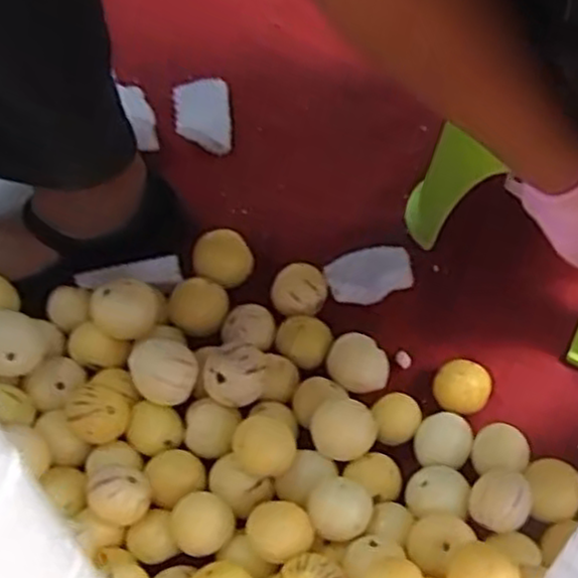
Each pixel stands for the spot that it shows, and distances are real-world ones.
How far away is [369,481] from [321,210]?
0.280 meters

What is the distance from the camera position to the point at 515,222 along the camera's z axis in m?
0.715

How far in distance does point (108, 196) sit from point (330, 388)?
24.6cm

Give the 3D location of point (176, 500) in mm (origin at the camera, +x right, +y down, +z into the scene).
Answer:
(-88, 166, 565)

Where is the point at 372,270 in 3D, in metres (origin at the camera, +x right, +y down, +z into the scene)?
(0.077, -0.015, 0.680)

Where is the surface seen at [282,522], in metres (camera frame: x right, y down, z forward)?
(-0.006, 0.167, 0.509)

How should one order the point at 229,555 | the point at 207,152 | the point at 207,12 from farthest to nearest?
the point at 207,12 → the point at 207,152 → the point at 229,555

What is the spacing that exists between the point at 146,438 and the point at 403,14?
0.368 metres

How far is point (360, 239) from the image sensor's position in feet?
2.321

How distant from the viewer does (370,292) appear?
67.0cm

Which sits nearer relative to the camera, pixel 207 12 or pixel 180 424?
pixel 180 424

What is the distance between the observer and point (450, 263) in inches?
27.54

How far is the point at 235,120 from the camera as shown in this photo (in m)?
0.802

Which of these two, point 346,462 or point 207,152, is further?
point 207,152

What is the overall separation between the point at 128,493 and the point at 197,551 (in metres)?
0.066

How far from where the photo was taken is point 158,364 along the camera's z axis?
0.578 metres

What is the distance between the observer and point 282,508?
515 millimetres

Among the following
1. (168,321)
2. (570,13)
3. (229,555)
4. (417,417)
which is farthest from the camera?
(168,321)

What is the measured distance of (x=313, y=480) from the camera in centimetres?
54.4

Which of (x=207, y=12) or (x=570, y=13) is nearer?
(x=570, y=13)

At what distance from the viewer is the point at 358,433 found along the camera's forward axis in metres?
0.556

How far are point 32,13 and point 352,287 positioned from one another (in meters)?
0.311

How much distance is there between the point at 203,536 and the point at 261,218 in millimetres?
326
